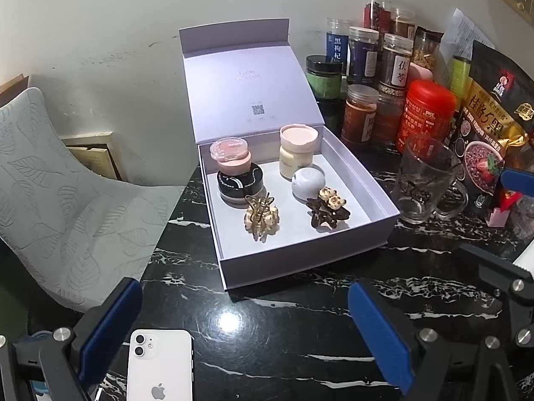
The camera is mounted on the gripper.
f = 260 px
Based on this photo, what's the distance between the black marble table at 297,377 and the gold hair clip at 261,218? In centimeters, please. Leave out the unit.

19.8

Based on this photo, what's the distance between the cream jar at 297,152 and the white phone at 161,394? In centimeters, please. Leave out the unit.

36.0

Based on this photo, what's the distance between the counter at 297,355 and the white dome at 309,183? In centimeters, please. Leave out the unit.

23.0

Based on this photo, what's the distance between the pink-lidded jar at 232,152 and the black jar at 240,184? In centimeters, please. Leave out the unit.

4.8

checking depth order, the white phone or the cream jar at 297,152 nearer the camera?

white phone

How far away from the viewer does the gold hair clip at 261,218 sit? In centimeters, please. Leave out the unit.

33.4

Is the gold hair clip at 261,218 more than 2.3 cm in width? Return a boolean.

True

